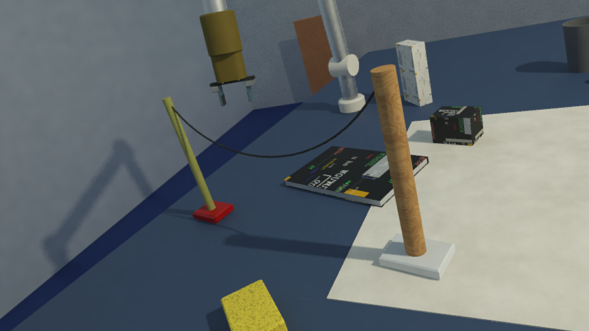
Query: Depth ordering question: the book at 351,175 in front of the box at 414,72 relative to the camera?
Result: Yes
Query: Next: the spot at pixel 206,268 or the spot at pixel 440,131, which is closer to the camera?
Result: spot at pixel 206,268
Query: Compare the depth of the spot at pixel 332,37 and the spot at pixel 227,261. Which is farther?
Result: spot at pixel 332,37
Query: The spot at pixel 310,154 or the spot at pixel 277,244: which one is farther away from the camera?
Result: spot at pixel 310,154
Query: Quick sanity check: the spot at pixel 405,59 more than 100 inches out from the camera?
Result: No
